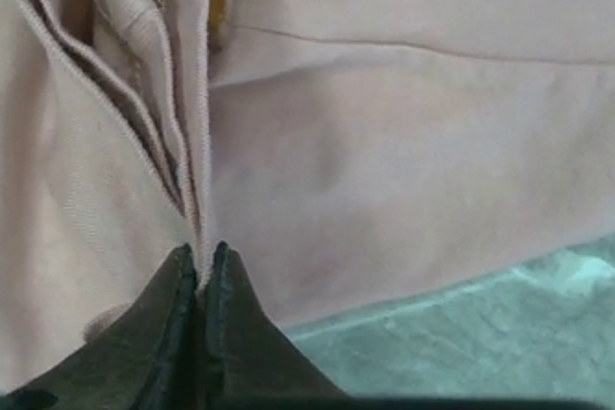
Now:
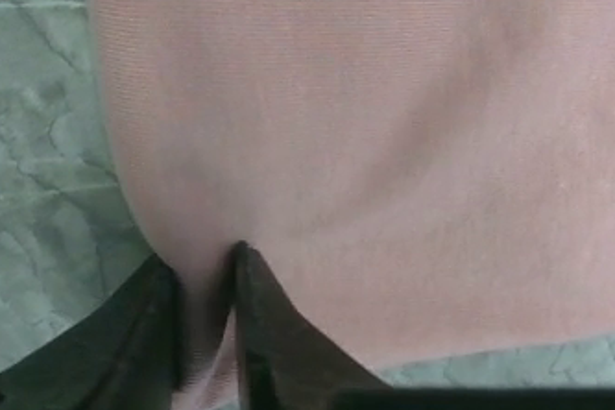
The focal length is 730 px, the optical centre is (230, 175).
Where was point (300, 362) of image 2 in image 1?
on the gripper
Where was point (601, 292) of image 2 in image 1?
hidden
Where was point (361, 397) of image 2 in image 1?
on the gripper
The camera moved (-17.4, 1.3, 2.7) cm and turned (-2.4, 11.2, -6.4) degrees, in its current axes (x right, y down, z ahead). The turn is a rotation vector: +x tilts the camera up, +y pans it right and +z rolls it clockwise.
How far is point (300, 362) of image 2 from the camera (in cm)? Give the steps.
Match in image 1: it moves with the camera, so can't triangulate
Depth by eye ~ 8.7 cm
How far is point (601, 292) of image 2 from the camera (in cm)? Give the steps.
Match in image 1: hidden, so can't triangulate
Depth by eye ~ 17.0 cm
